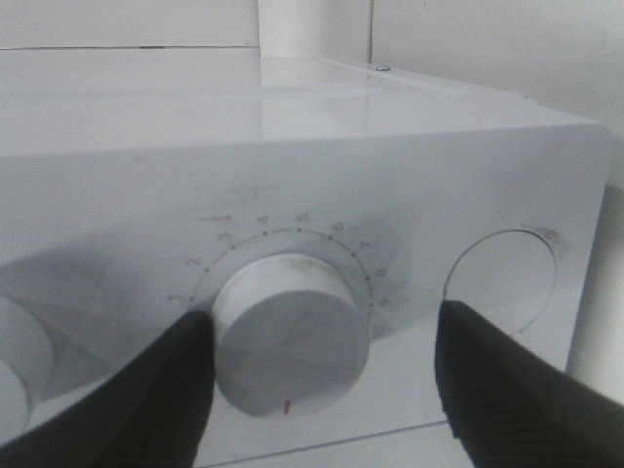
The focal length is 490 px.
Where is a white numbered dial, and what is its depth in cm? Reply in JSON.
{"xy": [288, 331], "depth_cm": 10.9}
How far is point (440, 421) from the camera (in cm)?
9.5
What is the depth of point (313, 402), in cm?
11.9
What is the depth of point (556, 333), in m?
0.15
